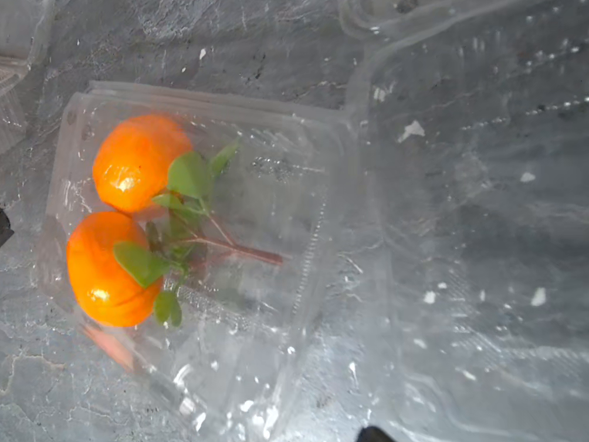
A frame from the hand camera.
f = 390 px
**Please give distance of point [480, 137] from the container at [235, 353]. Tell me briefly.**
~159 mm

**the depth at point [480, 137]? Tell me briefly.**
Estimated at 204 mm.

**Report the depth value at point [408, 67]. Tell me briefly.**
It's about 213 mm away.

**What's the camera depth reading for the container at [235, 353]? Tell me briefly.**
Somewhere near 239 mm.

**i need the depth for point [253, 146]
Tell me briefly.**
Somewhere near 238 mm.

